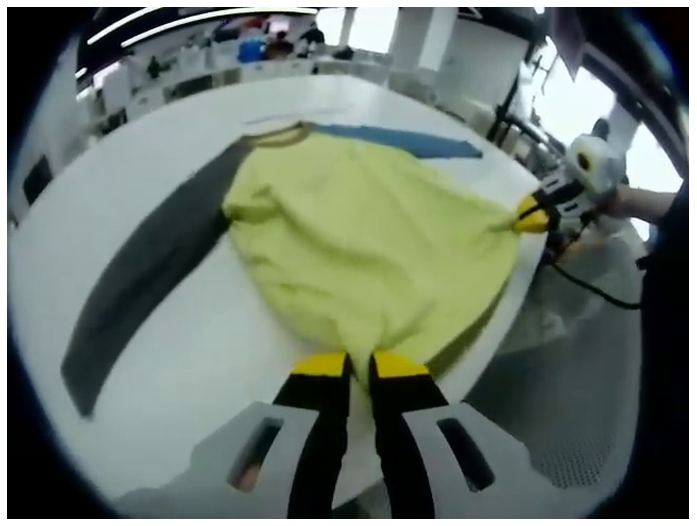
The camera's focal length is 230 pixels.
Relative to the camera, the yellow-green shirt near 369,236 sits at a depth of nine inches.
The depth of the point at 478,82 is one hundred nineteen inches.
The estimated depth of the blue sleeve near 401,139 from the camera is seventeen inches.
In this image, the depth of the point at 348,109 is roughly twenty inches.
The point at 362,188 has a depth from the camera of eleven inches.
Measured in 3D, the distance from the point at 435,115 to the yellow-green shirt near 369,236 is twenty-nine inches.
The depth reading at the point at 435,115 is twenty-seven inches.
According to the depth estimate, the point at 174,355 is five inches from the camera.
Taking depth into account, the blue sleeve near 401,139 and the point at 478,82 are one hundred eighty-seven inches apart.
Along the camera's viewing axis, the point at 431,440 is two inches out.
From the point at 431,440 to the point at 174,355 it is eight inches.
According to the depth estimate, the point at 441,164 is sixteen inches from the camera.
